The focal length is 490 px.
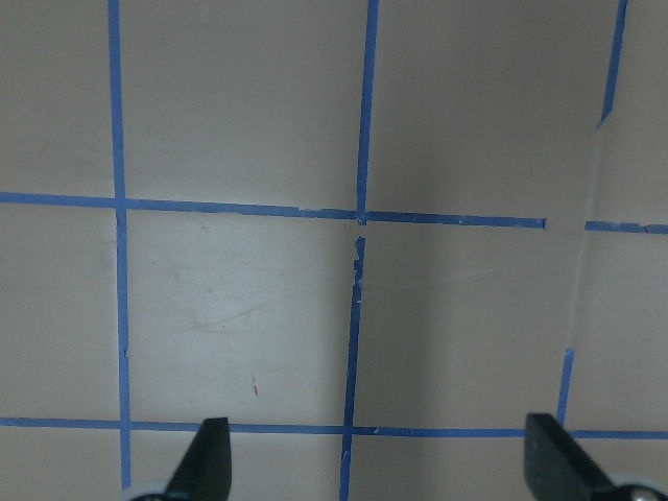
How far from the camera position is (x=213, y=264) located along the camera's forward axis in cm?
50.8

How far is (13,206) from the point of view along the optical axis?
0.48 m

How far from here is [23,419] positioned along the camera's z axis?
53.5cm

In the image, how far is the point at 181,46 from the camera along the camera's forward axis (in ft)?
1.50

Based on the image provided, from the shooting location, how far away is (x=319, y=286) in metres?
0.52

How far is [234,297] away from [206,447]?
39.8 centimetres

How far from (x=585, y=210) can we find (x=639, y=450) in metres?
0.31

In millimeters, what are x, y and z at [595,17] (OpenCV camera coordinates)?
(243, -225, 468)

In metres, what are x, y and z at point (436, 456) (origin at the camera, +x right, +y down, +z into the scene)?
(0.110, 0.241, 0.570)

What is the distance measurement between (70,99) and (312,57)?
0.23 m

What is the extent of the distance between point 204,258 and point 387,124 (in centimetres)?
23.1

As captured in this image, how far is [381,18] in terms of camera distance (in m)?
0.46

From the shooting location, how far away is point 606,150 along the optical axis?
497mm

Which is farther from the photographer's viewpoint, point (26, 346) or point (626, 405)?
point (626, 405)

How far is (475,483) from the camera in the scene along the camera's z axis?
0.58 m

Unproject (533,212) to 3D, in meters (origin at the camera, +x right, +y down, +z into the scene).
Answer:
(0.199, -0.040, 0.509)

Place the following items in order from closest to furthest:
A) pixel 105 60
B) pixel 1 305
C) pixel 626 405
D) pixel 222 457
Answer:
pixel 222 457 < pixel 105 60 < pixel 1 305 < pixel 626 405

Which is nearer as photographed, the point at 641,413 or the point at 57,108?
the point at 57,108

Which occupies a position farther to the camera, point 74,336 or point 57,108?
point 74,336

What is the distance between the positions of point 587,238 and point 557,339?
117mm

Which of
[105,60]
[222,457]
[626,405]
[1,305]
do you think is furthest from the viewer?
[626,405]

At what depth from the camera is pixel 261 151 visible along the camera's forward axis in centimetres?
48.4

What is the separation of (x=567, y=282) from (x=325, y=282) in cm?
26.2
